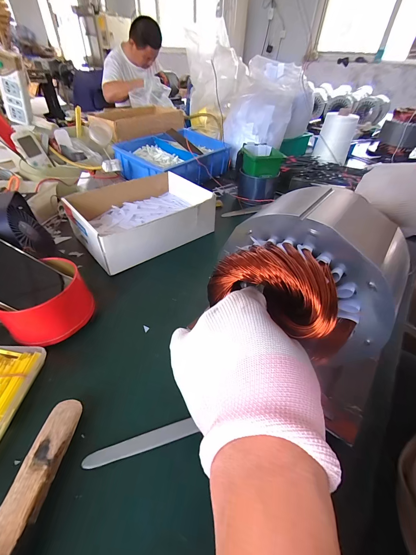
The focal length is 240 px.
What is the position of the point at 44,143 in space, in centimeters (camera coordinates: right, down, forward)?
(-40.3, -33.2, 60.6)

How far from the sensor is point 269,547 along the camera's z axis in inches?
3.77

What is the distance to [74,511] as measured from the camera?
19.8cm

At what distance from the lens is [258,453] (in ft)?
0.375

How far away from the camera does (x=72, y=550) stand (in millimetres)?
181

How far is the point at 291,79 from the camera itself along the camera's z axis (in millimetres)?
762

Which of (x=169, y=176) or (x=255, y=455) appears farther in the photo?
(x=169, y=176)

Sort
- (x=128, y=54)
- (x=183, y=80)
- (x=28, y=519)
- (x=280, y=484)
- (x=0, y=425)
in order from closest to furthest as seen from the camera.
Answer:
(x=280, y=484)
(x=28, y=519)
(x=0, y=425)
(x=128, y=54)
(x=183, y=80)

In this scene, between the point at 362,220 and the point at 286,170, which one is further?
the point at 286,170

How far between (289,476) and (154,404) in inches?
7.39

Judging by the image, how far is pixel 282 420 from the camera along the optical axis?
0.373ft

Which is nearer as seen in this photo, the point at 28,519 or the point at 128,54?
the point at 28,519

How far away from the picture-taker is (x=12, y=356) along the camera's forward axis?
28.6cm

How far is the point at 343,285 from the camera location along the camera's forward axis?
0.174 m

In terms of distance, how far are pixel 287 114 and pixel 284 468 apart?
89.4cm

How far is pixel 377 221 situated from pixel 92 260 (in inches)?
16.78

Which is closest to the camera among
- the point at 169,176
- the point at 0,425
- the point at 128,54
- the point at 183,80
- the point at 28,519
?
the point at 28,519

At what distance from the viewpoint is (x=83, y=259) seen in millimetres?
451

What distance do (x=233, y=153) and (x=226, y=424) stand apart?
0.788m

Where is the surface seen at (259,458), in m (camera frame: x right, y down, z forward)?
(0.024, 0.084, 0.113)

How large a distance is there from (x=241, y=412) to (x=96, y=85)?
9.470ft

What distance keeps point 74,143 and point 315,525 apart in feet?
2.717

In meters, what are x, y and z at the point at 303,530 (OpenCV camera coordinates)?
(0.037, 0.098, 0.095)
